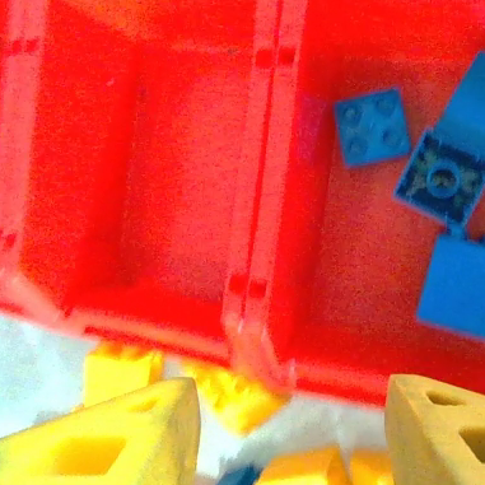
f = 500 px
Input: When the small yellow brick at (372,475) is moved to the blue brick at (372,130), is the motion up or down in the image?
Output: up
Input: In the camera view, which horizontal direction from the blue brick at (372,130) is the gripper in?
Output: left
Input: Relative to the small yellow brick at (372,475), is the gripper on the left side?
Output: yes
